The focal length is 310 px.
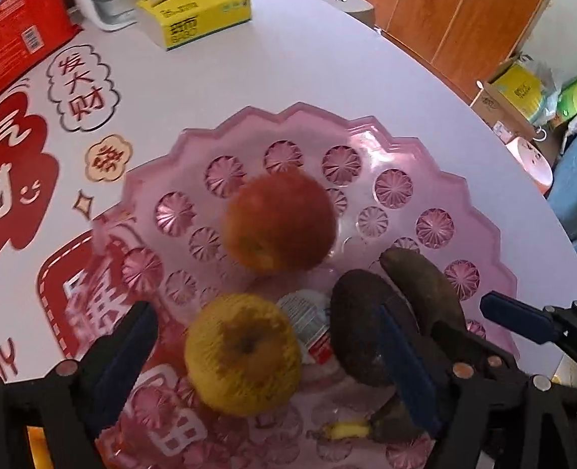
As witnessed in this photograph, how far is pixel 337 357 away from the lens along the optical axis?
0.19 m

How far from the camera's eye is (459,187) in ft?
0.66

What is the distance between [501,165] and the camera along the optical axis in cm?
31.7

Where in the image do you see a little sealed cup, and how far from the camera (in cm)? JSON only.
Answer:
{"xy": [306, 320], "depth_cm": 21.6}

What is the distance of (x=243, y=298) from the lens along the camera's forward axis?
0.16 meters

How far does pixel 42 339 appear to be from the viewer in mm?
181

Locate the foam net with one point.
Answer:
(243, 355)

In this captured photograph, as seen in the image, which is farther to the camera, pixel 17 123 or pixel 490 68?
pixel 490 68

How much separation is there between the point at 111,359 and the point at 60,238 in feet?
0.68

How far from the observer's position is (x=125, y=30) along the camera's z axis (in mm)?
340

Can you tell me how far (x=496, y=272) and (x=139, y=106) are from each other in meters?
0.36

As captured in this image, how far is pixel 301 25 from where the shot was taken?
0.37m

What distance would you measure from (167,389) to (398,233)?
0.20m

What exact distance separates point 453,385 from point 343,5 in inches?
55.08

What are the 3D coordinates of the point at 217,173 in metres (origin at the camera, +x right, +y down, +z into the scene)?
(-0.048, -0.042, 0.203)

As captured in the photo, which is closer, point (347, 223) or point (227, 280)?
point (227, 280)

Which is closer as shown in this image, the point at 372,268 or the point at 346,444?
the point at 346,444

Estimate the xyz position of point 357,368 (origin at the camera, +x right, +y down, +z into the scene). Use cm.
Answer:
(4.3, 8.1, 17.2)

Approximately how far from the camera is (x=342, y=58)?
0.35 metres
